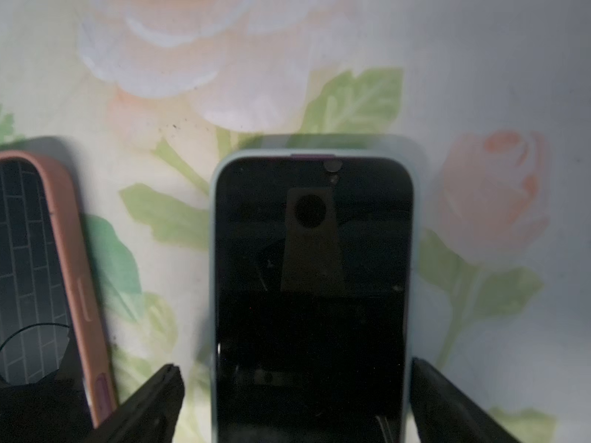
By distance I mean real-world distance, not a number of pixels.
Please determine how far apart the spot at pixel column 219, row 122 and the spot at pixel column 223, row 95 are. Answer in a sentence.
Answer:
distance from the spot at pixel column 219, row 122 to the spot at pixel column 223, row 95 is roughly 10 mm
Judging from the image, how far is the spot at pixel column 491, row 131 from the spot at pixel column 342, row 272? Answer in a sentence.
Answer:
The distance of the spot at pixel column 491, row 131 from the spot at pixel column 342, row 272 is about 76 mm.
depth of the spot at pixel column 219, row 122
Answer in a sentence.
Answer:
The spot at pixel column 219, row 122 appears at a camera distance of 102 mm.
How far apart are the spot at pixel column 578, row 277 and the spot at pixel column 333, row 74 in real space, point to point? Answer in a sentence.
Answer:
The Euclidean distance from the spot at pixel column 578, row 277 to the spot at pixel column 333, row 74 measures 119 mm.
From the camera, how far is the spot at pixel column 106, row 146? Answer in a sentence.
Answer:
The z-distance from the camera to the spot at pixel column 106, row 146 is 103 mm.
